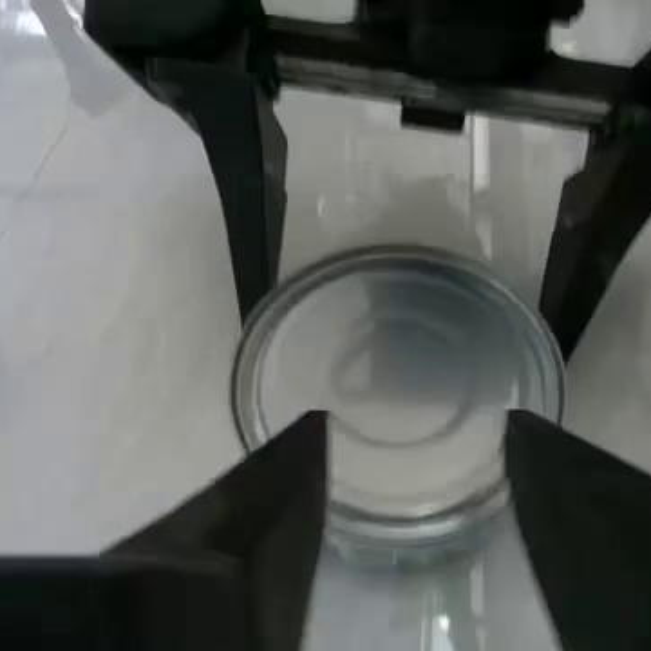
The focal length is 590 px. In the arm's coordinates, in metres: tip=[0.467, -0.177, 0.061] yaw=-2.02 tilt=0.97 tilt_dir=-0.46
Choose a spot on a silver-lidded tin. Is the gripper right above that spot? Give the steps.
Silver-lidded tin: pixel (402, 297)
Where the gripper would land: (408, 487)
Error right in the picture ≈ -0.001 m
Error up in the picture ≈ 0.050 m
Picture right, in the arm's axes = (cos(yaw), sin(yaw)) = (cos(-2.02), sin(-2.02)) = (-0.434, -0.901)
Picture up, in the arm's axes = (-sin(yaw), cos(yaw)) = (0.901, -0.434)
Move = error right × picture right + error up × picture up = -0.001 × (-0.434, -0.901) + 0.050 × (0.901, -0.434) = (0.045, -0.021) m
Target = tip + move = (0.467, -0.177) + (0.045, -0.021) = (0.512, -0.198) m
Distance to move = √(0.045² + (-0.021)²) = 0.050 m
Lined up (within 0.02 m)? 0.050 ≥ 0.02, so no
